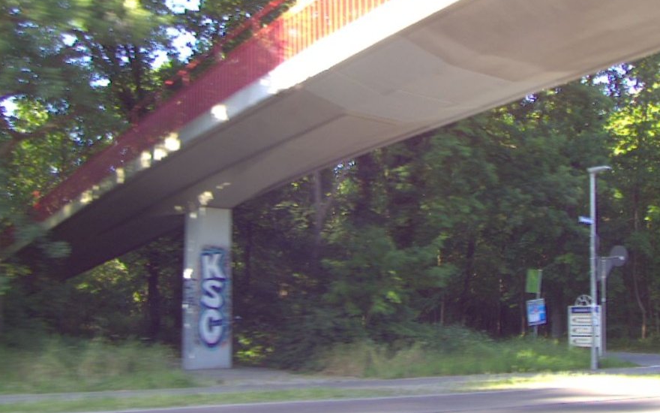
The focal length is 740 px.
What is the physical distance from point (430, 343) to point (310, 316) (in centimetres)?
327

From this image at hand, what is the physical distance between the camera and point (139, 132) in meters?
18.7

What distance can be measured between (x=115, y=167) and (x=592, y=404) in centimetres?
1356

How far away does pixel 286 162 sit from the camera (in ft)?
57.4

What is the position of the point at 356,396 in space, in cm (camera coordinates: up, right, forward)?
(-267, 39, 1067)

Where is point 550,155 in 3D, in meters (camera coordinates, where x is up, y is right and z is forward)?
(1.54, 7.17, 24.95)

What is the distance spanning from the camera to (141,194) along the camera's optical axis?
20778mm

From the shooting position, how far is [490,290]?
4736 cm

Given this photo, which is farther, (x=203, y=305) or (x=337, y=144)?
(x=203, y=305)

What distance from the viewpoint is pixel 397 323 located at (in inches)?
773

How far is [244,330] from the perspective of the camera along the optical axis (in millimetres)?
24370

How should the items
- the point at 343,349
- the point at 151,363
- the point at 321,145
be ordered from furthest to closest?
the point at 343,349
the point at 321,145
the point at 151,363

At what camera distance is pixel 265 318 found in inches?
821

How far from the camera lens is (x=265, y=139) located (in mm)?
16147

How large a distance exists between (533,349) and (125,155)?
488 inches

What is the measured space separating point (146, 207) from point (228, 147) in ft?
18.4

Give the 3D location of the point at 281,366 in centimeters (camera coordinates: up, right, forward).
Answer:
(-387, -124, 1836)

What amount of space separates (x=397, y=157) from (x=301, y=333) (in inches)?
360

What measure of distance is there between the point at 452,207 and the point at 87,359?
1273 cm

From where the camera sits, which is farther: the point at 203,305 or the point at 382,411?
the point at 203,305

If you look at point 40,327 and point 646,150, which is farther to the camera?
point 646,150

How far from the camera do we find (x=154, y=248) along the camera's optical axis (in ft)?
109

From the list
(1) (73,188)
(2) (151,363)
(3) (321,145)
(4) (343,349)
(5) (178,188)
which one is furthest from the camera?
(1) (73,188)
